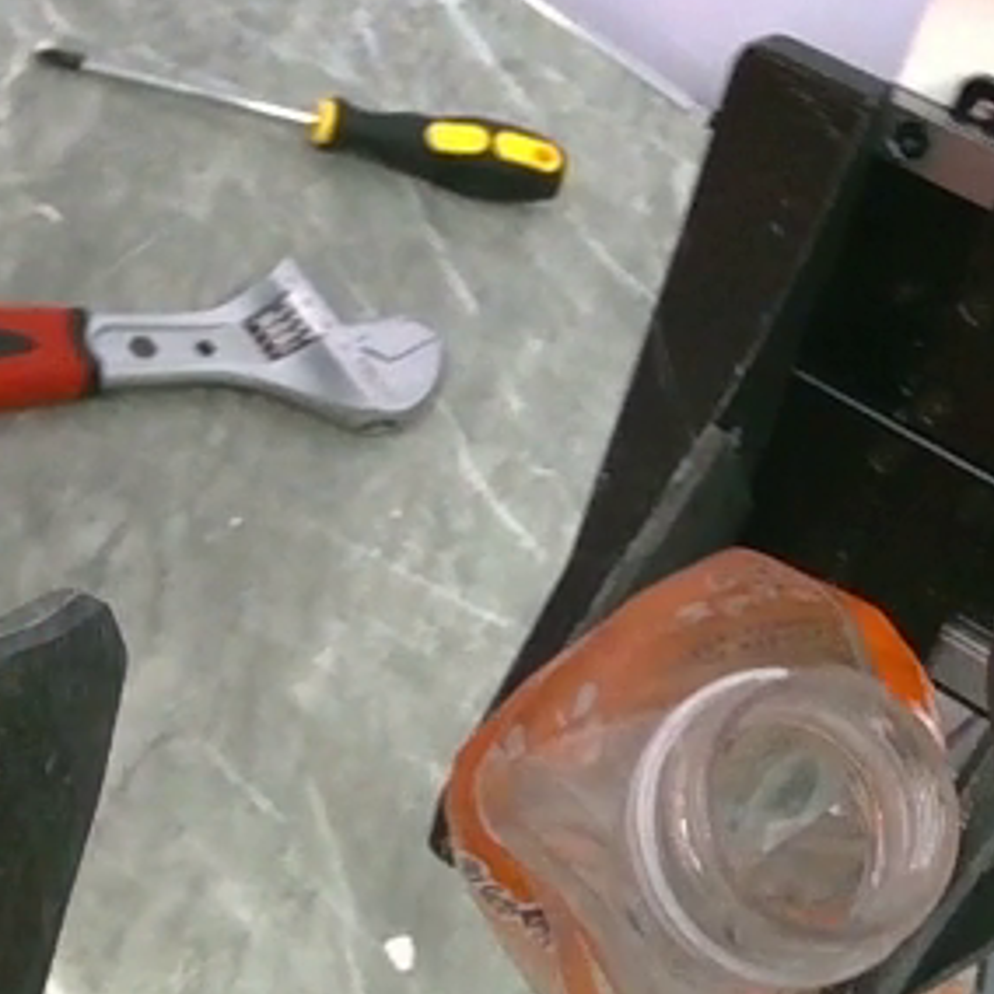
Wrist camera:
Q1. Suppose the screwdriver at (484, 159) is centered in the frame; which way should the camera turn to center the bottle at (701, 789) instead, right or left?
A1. right

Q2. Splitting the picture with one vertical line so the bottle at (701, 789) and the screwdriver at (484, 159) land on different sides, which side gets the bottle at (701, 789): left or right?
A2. right

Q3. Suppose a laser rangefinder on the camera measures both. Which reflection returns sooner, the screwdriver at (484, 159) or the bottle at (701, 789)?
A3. the bottle

